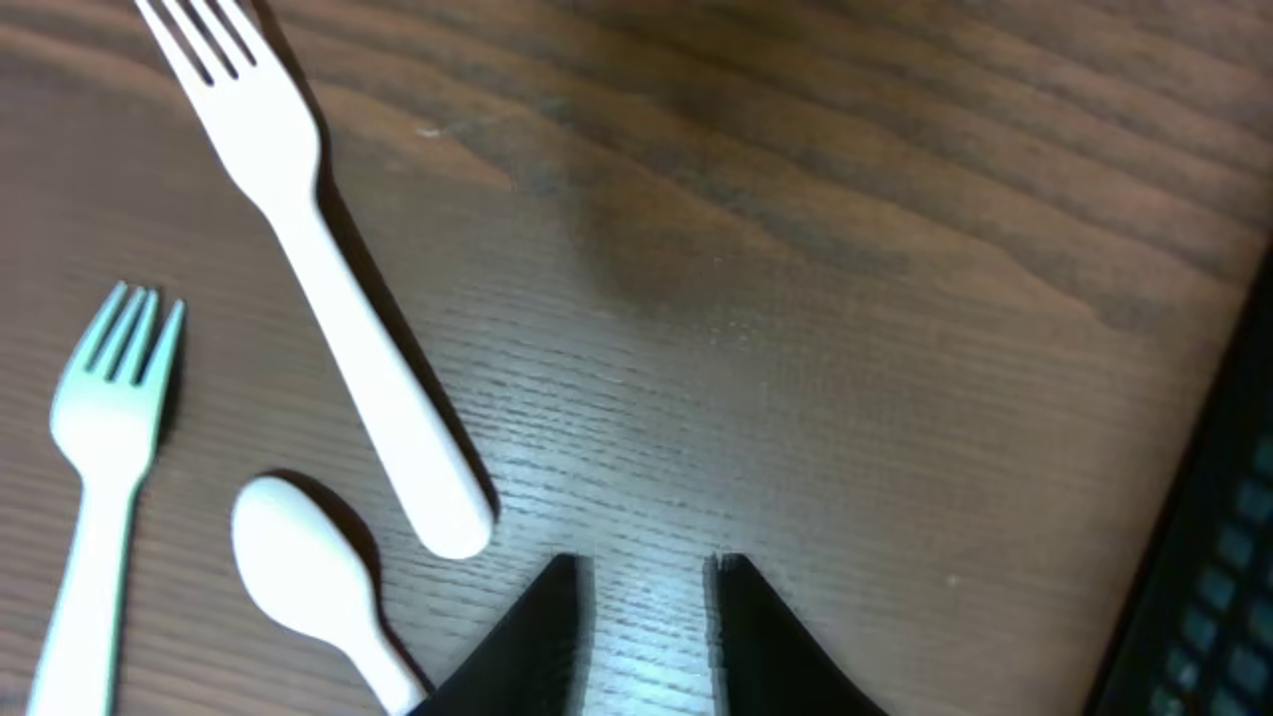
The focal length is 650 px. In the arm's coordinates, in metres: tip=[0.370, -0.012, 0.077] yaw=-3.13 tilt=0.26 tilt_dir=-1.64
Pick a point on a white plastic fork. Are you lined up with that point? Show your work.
White plastic fork: at (108, 398)
Where the gripper would land: (630, 420)
Gap right in the picture ~ -0.142 m
Gap up in the picture ~ 0.005 m
Picture right, in the arm's axes = (cos(yaw), sin(yaw)) = (cos(-3.13), sin(-3.13)) = (-1.000, -0.012)
Picture up, in the arm's axes = (-sin(yaw), cos(yaw)) = (0.012, -1.000)
Move = gap right * picture right + gap up * picture up = -0.142 * (-1.000, -0.012) + 0.005 * (0.012, -1.000) = (0.142, -0.003) m
Target = tip + move = (0.370, -0.012) + (0.142, -0.003) = (0.512, -0.015) m
Length of the move = sqrt(0.142**2 + (-0.003)**2) = 0.142 m
Lined up (within 0.02 m)? 0.142 >= 0.02, so no
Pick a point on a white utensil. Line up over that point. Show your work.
White utensil: at (303, 569)
Where the gripper would land: (630, 420)
Gap right in the picture ~ -0.096 m
Gap up in the picture ~ -0.047 m
Picture right, in the arm's axes = (cos(yaw), sin(yaw)) = (cos(-3.13), sin(-3.13)) = (-1.000, -0.012)
Picture up, in the arm's axes = (-sin(yaw), cos(yaw)) = (0.012, -1.000)
Move = gap right * picture right + gap up * picture up = -0.096 * (-1.000, -0.012) + (-0.047) * (0.012, -1.000) = (0.095, 0.048) m
Target = tip + move = (0.370, -0.012) + (0.095, 0.048) = (0.465, 0.036) m
Length of the move = sqrt(0.095**2 + 0.048**2) = 0.106 m
Lined up before moving (within 0.02 m)? 0.106 >= 0.02, so no
